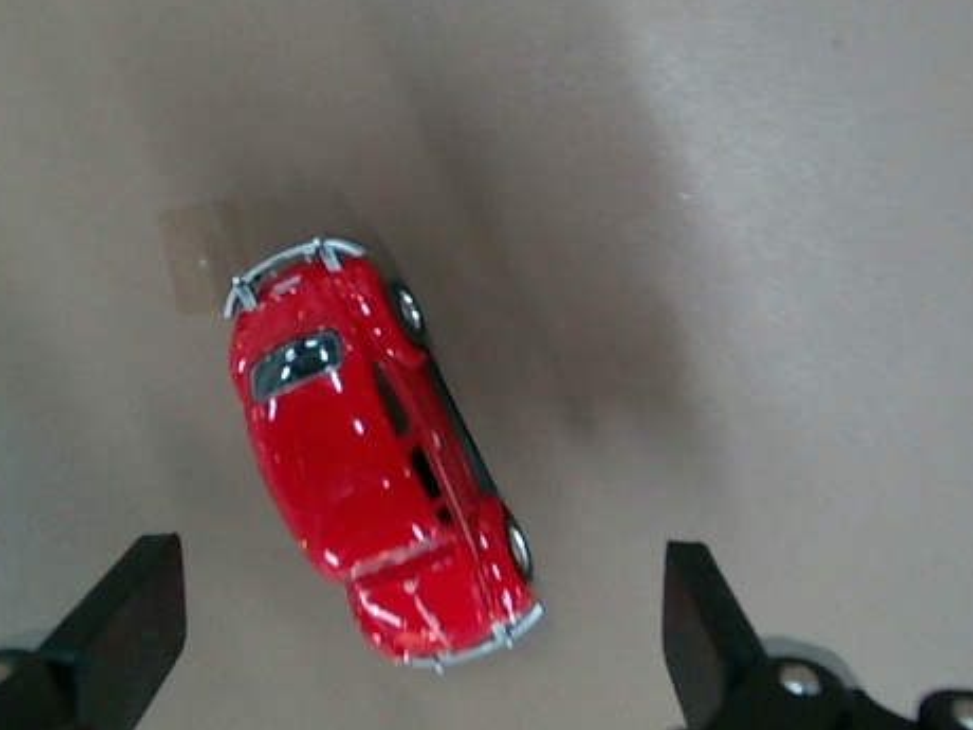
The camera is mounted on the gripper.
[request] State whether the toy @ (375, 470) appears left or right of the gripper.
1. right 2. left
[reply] 2.
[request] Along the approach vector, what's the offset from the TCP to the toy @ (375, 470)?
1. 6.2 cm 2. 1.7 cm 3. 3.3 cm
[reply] 2.
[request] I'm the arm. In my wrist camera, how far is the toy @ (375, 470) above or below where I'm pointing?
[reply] up by 1.2 cm
